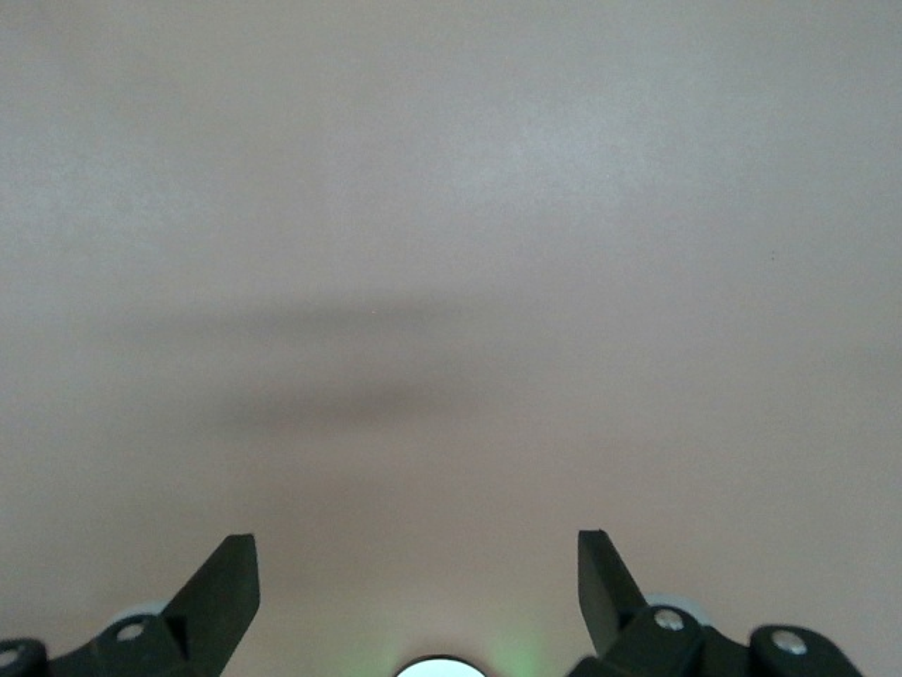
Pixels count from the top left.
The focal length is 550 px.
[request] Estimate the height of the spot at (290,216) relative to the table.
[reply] approximately 0.0 in
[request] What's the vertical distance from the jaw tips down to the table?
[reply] approximately 17.3 in
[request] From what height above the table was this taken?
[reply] approximately 23.2 in
